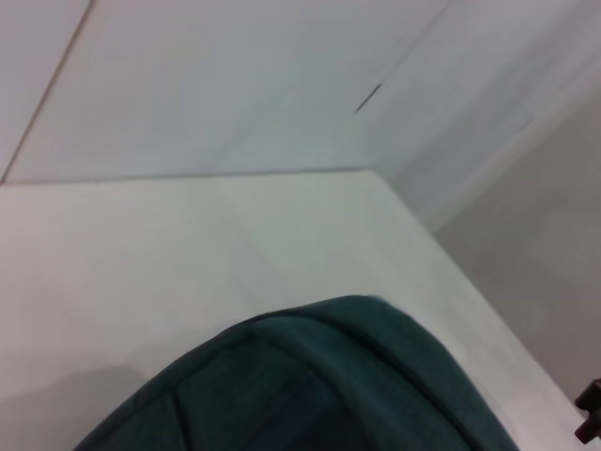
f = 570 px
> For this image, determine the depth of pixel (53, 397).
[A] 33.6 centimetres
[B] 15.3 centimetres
A
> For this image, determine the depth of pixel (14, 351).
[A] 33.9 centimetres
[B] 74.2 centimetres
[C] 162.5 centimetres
A
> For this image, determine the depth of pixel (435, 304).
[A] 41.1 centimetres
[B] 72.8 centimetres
B
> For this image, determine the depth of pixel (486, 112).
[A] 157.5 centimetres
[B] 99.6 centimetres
B
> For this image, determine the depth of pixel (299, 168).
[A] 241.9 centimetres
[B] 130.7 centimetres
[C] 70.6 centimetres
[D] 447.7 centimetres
C
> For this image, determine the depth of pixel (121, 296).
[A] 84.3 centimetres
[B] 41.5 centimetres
B
